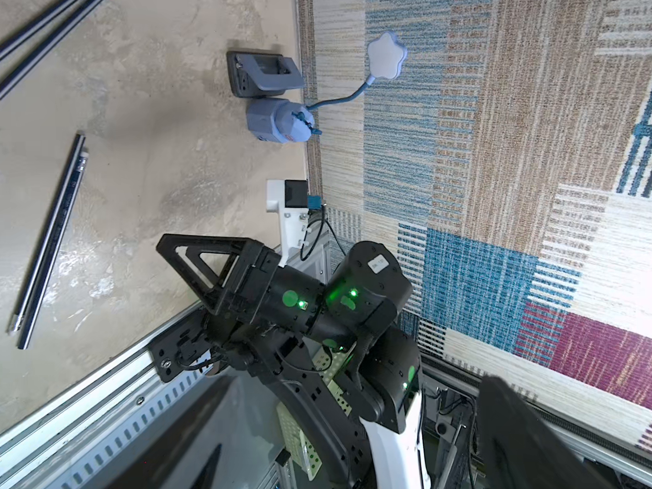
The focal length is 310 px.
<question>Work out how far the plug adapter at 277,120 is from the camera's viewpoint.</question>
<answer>439 millimetres</answer>
